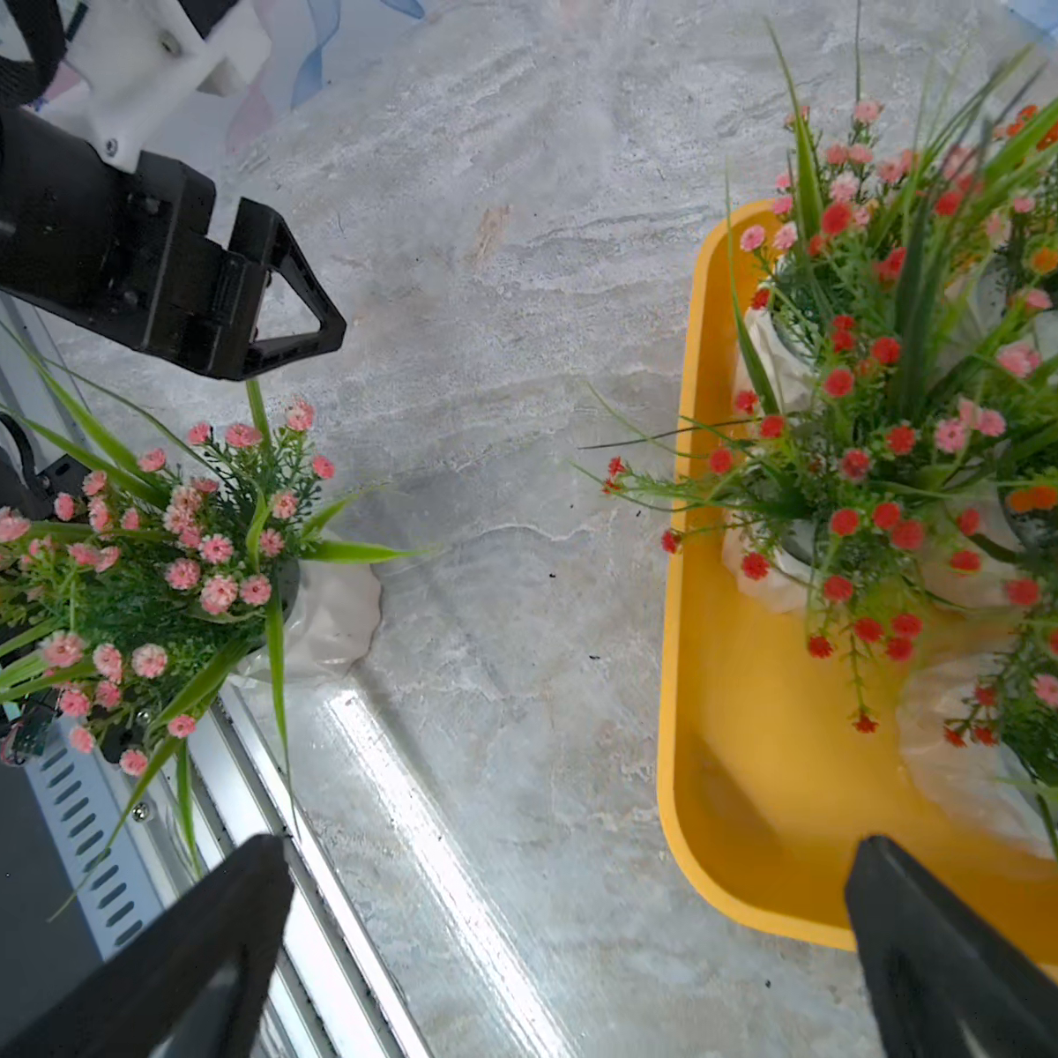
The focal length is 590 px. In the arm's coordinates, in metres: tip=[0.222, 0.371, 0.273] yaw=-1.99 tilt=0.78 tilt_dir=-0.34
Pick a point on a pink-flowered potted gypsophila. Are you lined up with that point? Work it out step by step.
Pink-flowered potted gypsophila: pixel (122, 597)
Where the gripper would land if lowered straight down: (612, 775)
Error right in the picture ~ -0.199 m
Error up in the picture ~ 0.068 m
Picture right, in the arm's axes = (cos(yaw), sin(yaw)) = (cos(-1.99), sin(-1.99)) = (-0.407, -0.913)
Picture up, in the arm's axes = (-sin(yaw), cos(yaw)) = (0.913, -0.407)
Move = error right * picture right + error up * picture up = -0.199 * (-0.407, -0.913) + 0.068 * (0.913, -0.407) = (0.143, 0.154) m
Goal = tip + move = (0.222, 0.371) + (0.143, 0.154) = (0.365, 0.525) m
Distance to move = sqrt(0.143**2 + 0.154**2) = 0.210 m
Lined up (within 0.02 m)? 0.210 >= 0.02, so no
